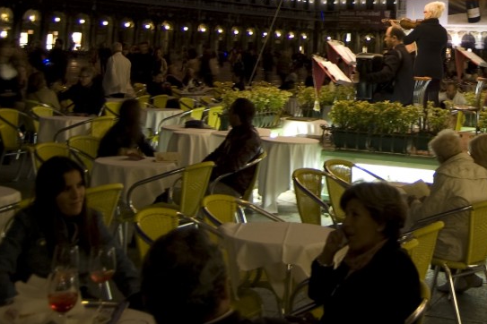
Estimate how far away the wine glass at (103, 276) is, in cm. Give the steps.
Endpoints: (108, 246), (102, 299)
Physical size ≈ 18.1 cm
Apparent size = √((108 − 102)² + (299 − 246)²) = 53 px
Focal length ≈ 800 px
Distance from the camera = focal length × physical size ÷ apparent size = 800 × 18.1 ÷ 53 = 273.2 cm
